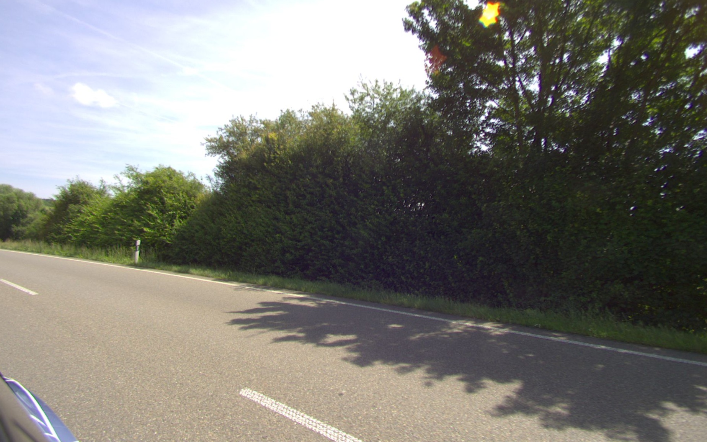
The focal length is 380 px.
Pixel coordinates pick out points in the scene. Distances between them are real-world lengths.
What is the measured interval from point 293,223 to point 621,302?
8.87 m

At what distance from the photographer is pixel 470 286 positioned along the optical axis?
8.82 metres

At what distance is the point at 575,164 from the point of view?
24.4 feet

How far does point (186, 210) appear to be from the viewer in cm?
1818

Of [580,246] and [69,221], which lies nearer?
[580,246]

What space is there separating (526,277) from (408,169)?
3.96 m

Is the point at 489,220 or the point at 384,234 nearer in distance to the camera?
the point at 489,220

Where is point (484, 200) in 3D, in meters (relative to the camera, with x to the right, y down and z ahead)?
(2.99, -0.45, 8.83)

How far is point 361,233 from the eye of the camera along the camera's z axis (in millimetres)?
9973

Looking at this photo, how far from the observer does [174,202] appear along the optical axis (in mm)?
18559

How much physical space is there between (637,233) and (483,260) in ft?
9.07

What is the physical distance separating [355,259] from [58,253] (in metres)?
19.8

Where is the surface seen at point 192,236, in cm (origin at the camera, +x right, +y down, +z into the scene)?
(-697, 64, 1633)

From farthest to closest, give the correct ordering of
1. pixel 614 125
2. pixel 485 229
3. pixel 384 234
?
pixel 384 234 → pixel 485 229 → pixel 614 125

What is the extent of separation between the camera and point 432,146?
34.2ft

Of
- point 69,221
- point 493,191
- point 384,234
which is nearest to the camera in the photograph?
point 493,191

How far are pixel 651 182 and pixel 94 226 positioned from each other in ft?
82.4

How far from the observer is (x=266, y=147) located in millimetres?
13993

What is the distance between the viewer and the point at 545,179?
309 inches

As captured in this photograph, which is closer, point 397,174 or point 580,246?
point 580,246

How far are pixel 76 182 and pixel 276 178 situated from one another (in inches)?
898

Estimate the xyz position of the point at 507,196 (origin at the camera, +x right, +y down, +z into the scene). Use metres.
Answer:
(3.38, -0.53, 8.48)

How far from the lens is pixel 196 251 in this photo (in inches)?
585
